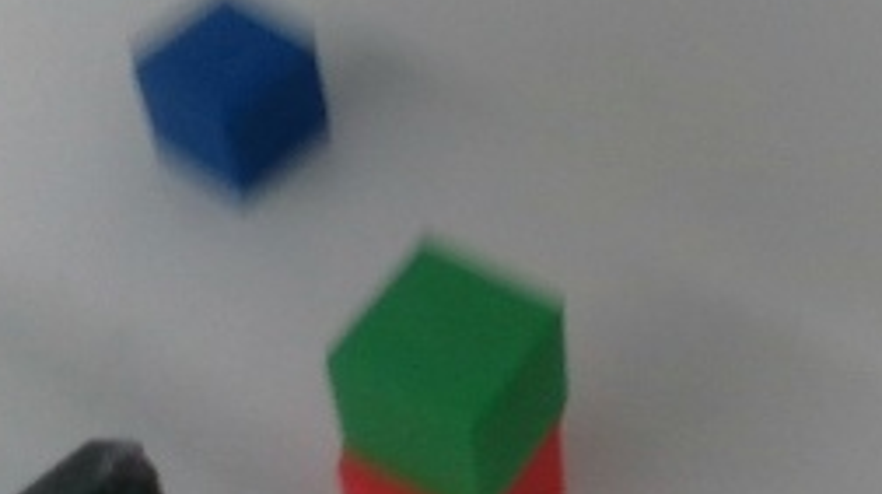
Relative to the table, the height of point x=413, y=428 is 3.8 inches.
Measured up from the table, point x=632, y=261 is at 0.0 inches.
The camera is 18.9 inches above the table.
